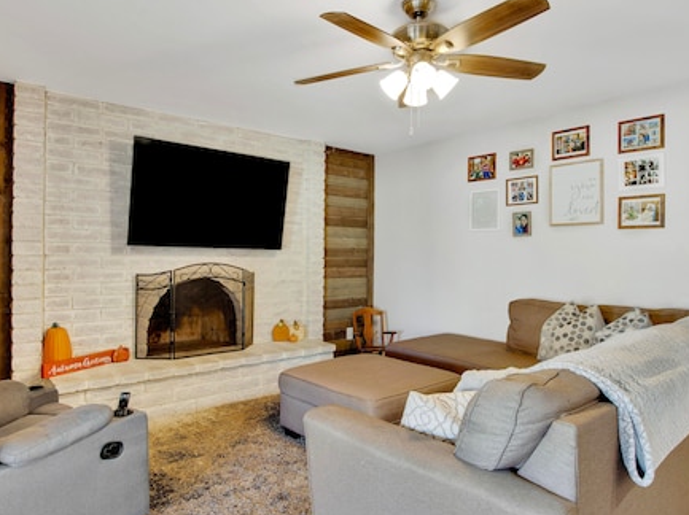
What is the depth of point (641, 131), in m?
3.334
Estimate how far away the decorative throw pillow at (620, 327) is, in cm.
300.6
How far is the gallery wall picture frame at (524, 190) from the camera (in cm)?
403.7
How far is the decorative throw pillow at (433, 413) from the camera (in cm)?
159.9
